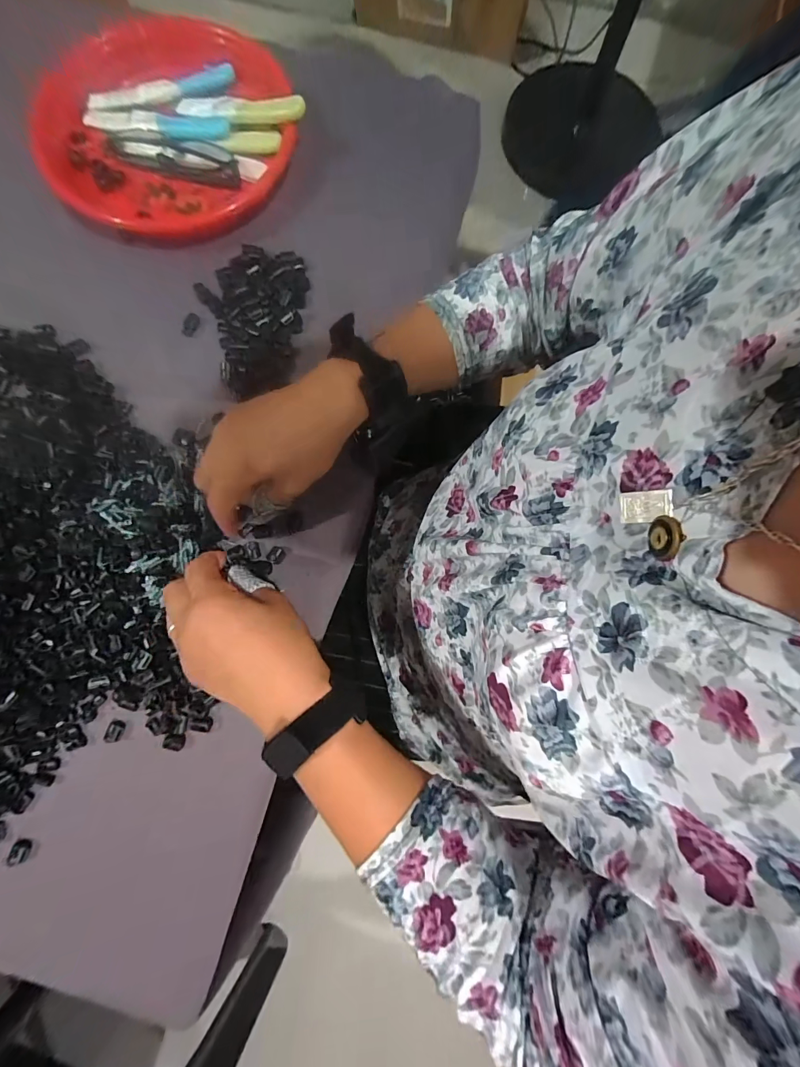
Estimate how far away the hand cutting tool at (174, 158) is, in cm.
38.4
